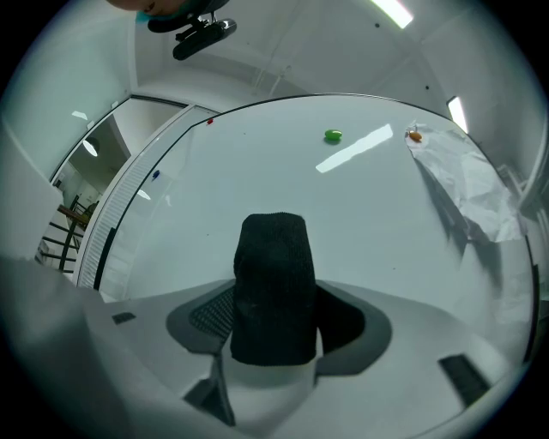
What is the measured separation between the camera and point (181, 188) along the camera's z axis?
237 mm

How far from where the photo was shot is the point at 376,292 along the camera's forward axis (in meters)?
0.090

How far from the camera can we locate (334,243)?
0.116 meters

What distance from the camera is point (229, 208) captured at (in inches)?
6.74

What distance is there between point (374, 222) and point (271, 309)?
0.416 feet

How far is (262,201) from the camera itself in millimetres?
164

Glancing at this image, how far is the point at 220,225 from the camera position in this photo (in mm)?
161

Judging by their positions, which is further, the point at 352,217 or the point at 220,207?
the point at 220,207

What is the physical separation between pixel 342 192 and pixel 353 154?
0.080m

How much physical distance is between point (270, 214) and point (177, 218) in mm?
179

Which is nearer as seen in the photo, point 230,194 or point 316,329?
point 316,329

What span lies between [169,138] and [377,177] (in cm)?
133.6

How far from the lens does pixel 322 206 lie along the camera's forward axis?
0.139m

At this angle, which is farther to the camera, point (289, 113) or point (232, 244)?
point (289, 113)

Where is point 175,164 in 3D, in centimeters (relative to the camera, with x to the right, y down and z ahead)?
(-29.4, -15.8, 32.5)

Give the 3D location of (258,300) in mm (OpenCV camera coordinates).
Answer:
(-10, 62, 86)

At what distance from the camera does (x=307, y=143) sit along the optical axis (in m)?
0.203

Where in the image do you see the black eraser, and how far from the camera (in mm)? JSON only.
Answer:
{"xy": [274, 283], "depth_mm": 89}
